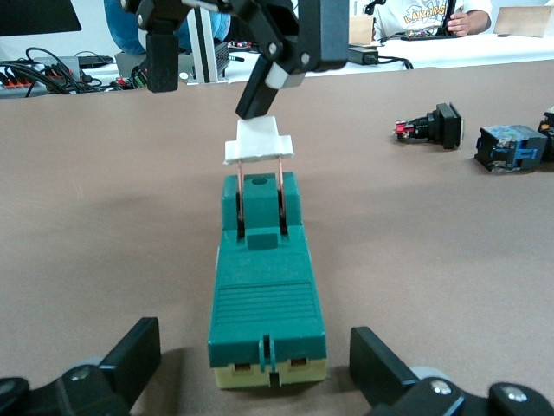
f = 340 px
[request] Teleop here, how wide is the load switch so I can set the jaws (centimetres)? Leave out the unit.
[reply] 4.2
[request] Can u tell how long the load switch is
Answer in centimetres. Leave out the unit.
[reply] 10.6
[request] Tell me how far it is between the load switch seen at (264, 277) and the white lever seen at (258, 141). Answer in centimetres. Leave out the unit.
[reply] 8.9
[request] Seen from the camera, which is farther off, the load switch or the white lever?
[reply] white lever
